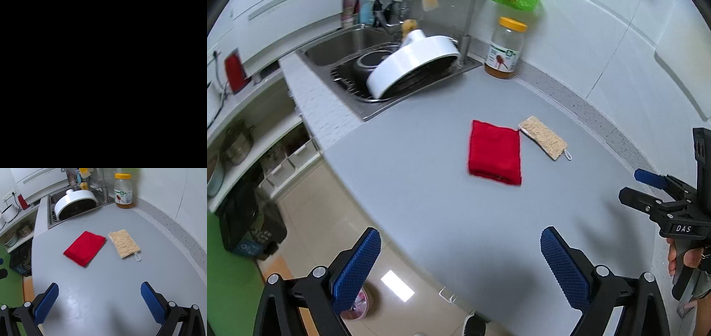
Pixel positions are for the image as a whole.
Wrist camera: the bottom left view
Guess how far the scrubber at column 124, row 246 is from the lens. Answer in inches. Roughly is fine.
11

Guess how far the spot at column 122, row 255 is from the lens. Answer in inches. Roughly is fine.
11

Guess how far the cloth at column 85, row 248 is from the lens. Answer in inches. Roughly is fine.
12

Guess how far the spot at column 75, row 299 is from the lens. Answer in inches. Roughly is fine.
9

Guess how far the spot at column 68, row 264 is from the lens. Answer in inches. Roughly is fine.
11

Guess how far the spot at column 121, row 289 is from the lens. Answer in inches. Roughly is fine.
9

